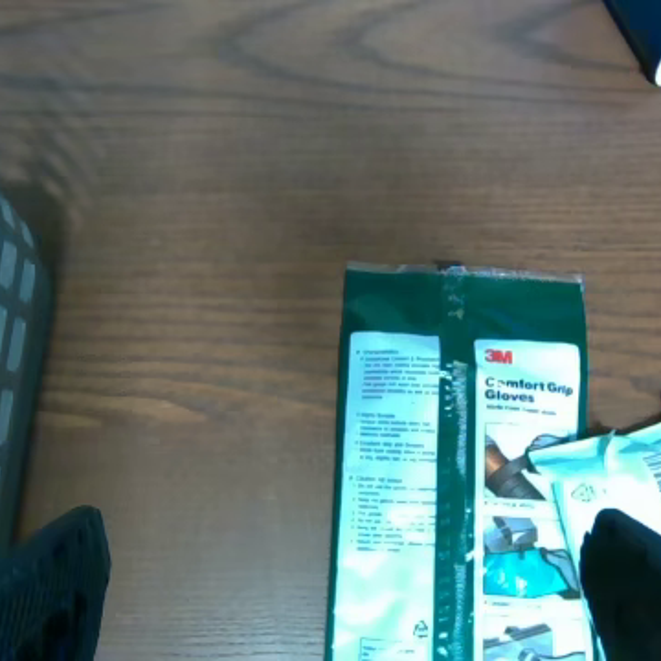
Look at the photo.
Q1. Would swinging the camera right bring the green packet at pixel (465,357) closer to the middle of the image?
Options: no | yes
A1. yes

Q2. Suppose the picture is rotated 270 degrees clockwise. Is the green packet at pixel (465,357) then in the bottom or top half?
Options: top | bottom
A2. top

